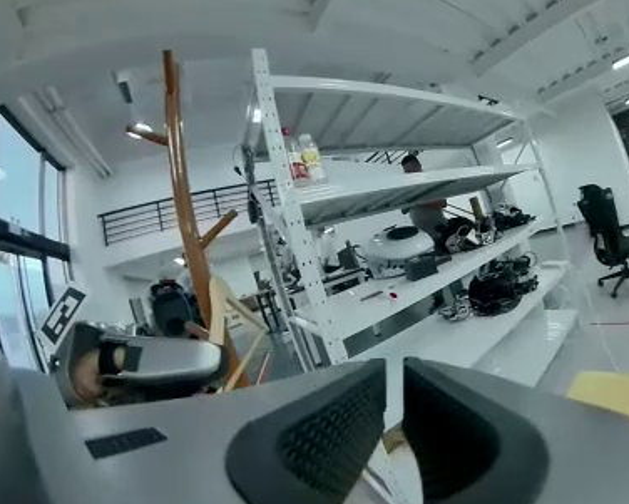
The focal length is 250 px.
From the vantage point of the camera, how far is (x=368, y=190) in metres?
0.83

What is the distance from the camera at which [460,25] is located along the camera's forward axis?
4.813 feet

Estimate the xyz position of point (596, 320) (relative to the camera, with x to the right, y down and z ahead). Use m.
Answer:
(2.224, 0.653, 1.198)

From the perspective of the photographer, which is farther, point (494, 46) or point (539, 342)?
point (494, 46)

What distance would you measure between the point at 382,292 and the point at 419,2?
209.2 centimetres

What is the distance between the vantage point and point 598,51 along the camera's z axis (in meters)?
1.25

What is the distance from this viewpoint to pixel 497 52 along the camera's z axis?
1.67 meters

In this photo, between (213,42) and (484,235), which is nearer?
(484,235)

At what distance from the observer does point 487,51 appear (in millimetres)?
1753

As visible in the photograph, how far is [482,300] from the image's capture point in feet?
4.07

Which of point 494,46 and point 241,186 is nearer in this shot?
point 494,46

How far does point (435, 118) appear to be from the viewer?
1.23 m

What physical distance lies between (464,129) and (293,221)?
1.55 m

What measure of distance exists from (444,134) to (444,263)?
107.4 centimetres

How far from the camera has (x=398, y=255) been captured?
46.43 inches

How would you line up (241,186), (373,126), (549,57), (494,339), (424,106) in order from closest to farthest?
1. (494,339)
2. (424,106)
3. (373,126)
4. (549,57)
5. (241,186)

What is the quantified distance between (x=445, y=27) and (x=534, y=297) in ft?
7.65

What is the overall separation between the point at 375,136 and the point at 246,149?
2.436 feet

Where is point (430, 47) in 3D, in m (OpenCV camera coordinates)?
(0.972, -1.970, 1.782)

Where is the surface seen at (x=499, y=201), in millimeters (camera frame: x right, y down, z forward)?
(1603, -439, 1781)

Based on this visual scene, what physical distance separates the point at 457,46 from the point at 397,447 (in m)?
3.29

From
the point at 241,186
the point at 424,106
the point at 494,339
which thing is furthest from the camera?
the point at 241,186

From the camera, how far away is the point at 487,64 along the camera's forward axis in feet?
6.02
